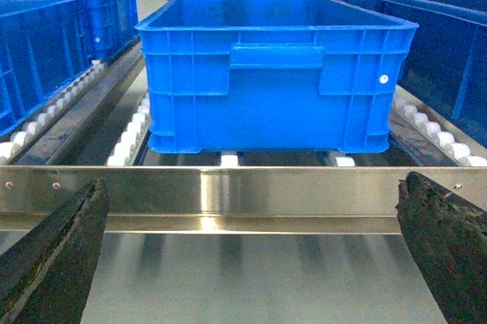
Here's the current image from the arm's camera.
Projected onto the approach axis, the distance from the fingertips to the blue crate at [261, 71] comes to 31.3 cm.
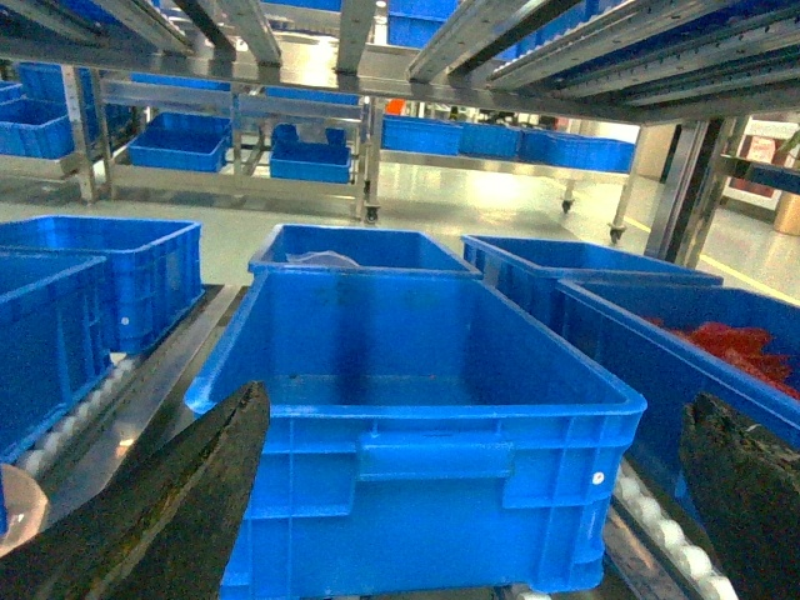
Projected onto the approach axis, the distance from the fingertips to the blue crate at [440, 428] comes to 16.7 cm.
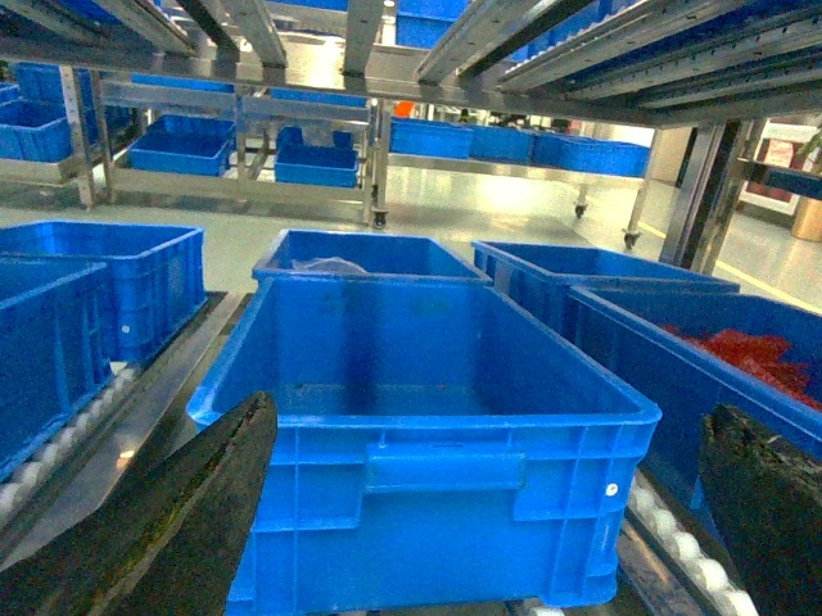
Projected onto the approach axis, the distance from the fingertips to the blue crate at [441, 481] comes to 15.0 cm.
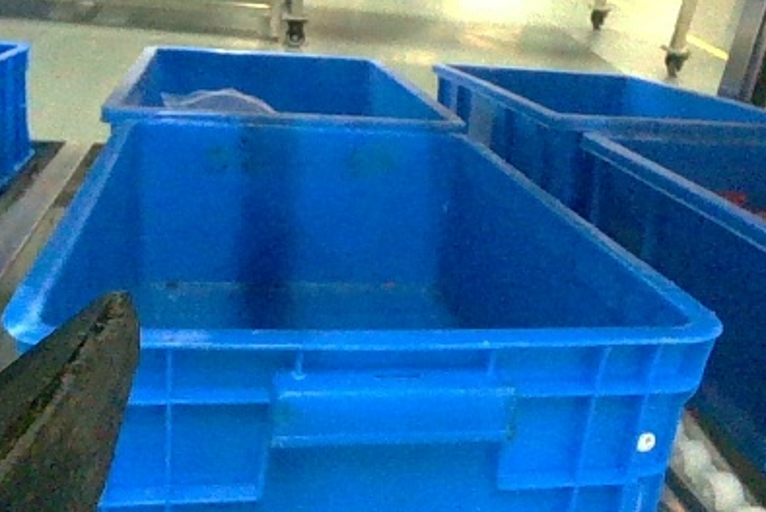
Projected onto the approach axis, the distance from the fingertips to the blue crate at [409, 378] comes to 16.3 cm.
